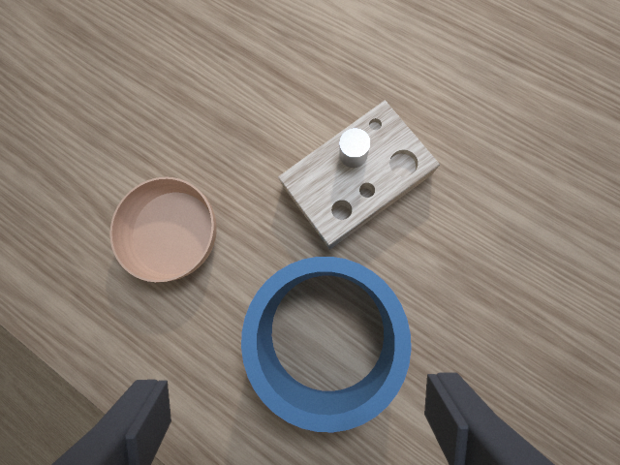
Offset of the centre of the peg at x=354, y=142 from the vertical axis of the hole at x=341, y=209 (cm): 3.9 cm
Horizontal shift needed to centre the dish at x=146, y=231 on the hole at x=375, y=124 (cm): 16.1 cm
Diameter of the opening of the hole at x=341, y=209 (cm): 1.3 cm
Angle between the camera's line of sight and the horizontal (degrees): 80 deg
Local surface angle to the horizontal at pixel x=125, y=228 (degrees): 71 deg
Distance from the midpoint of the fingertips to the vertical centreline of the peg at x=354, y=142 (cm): 12.1 cm
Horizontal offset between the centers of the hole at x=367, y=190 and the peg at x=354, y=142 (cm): 2.6 cm
